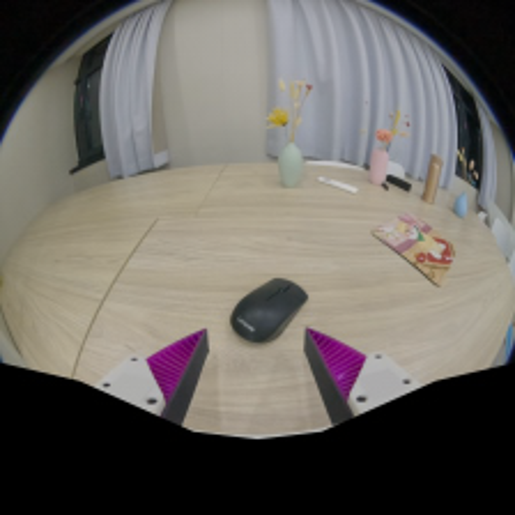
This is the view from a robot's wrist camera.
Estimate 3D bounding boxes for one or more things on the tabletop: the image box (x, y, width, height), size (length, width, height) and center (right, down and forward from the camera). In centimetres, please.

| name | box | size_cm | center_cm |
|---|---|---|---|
| black computer mouse | [230, 278, 78, 65] | [9.4, 5.4, 3.2] | [1.5, 6.5, 23.5] |

